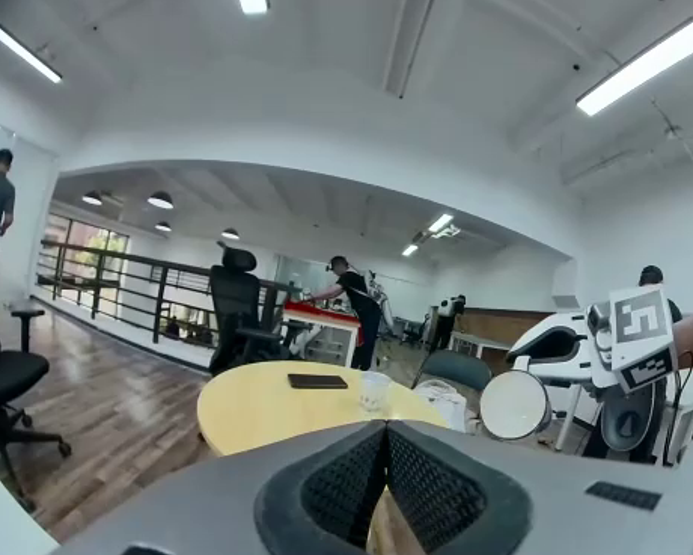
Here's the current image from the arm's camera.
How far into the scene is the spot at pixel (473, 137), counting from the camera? 240 centimetres
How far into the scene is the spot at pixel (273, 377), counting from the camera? 58 centimetres
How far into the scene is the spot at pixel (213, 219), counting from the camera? 480 centimetres
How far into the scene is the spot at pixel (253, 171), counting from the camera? 261 centimetres
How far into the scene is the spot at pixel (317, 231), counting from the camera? 512 centimetres
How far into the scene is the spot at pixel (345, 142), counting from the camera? 241 centimetres
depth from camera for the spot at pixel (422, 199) 238 centimetres
